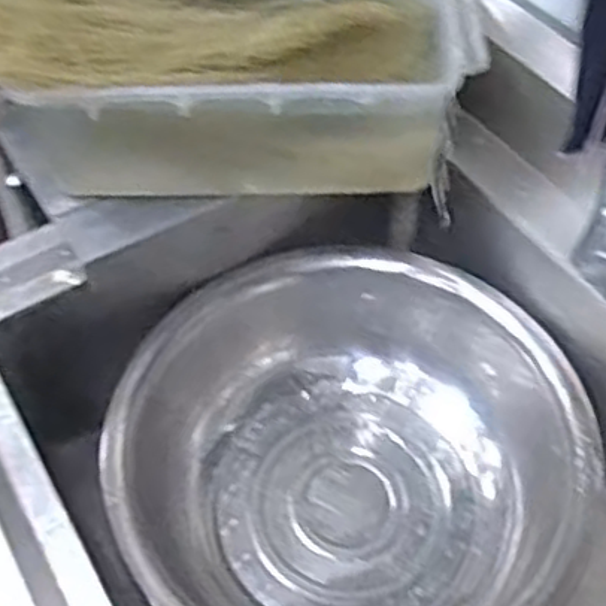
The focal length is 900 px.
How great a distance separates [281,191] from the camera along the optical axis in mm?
944

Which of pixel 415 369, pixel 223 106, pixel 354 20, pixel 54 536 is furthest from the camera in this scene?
pixel 415 369

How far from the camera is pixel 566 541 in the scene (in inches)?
33.27

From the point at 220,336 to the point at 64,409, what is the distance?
182 mm

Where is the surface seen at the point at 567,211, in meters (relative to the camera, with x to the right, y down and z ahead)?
(0.291, -0.101, 0.982)

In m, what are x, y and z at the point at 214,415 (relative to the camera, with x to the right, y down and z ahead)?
(-0.100, 0.125, 1.038)

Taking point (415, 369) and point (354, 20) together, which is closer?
point (354, 20)

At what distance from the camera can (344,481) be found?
3.464ft

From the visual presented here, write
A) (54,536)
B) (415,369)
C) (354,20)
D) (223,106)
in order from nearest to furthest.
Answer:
1. (54,536)
2. (223,106)
3. (354,20)
4. (415,369)

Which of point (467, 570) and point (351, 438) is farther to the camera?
point (351, 438)

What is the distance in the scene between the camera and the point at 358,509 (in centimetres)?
103.3

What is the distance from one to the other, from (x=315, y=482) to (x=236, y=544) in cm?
11.3

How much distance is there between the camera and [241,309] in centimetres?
102.3

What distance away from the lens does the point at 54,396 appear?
953mm

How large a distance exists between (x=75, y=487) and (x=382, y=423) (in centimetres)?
35.8

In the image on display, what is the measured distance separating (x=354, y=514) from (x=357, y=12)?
1.798 ft

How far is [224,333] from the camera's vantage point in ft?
3.36

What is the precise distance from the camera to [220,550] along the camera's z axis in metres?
1.00

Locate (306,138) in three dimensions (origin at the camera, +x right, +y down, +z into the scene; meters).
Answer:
(0.004, -0.164, 0.887)

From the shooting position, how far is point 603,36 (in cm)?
73.5

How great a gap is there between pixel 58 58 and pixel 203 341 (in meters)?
0.35

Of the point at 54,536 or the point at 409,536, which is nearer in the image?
the point at 54,536

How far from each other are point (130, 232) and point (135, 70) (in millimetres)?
164
